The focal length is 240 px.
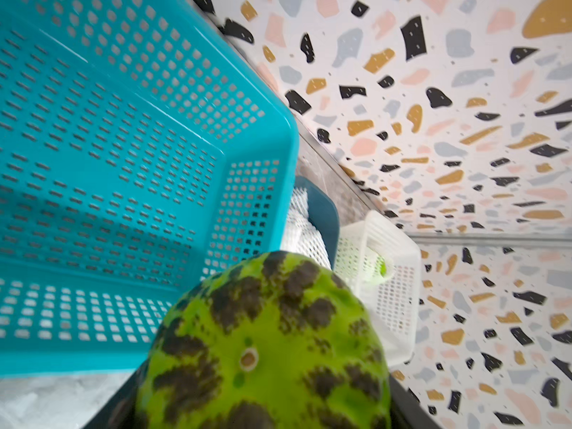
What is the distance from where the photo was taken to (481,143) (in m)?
0.46

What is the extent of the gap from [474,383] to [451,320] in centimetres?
14.7

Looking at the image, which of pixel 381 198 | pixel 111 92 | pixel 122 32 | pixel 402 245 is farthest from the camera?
pixel 381 198

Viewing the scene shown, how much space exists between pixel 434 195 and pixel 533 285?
0.35m

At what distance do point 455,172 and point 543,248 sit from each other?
39.4 centimetres

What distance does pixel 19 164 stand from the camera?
18.3cm

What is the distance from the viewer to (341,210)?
1.869 feet

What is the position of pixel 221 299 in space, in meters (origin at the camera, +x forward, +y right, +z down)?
(0.063, -0.018, 0.022)

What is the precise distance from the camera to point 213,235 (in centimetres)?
30.5

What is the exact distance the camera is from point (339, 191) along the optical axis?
1.841ft

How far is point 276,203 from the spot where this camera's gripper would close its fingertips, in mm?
192

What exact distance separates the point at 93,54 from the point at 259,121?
16.7 centimetres

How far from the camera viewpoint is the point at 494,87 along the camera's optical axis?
359 mm

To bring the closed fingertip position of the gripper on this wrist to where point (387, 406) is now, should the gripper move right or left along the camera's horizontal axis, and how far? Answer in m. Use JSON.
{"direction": "right", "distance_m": 0.035}

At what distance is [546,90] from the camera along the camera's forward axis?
35.2cm

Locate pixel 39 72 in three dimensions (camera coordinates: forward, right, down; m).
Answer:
(0.194, -0.214, -0.115)

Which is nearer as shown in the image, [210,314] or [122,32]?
[210,314]

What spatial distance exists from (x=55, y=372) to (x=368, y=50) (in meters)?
0.44

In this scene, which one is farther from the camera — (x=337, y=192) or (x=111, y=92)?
(x=337, y=192)

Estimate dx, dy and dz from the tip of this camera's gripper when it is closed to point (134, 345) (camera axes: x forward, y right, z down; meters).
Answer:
(0.072, -0.103, 0.037)

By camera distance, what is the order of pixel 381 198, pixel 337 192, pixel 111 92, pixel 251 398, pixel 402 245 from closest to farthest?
1. pixel 251 398
2. pixel 111 92
3. pixel 337 192
4. pixel 402 245
5. pixel 381 198

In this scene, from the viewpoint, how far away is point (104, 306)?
0.634 ft

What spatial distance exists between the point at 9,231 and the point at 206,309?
0.24 m

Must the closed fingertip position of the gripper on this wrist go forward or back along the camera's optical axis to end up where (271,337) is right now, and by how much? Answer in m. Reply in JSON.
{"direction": "back", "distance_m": 0.034}

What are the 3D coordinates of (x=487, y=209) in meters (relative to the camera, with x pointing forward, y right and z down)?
(0.646, 0.493, -0.010)

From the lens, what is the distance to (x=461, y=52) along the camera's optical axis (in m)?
0.33

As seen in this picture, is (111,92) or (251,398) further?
(111,92)
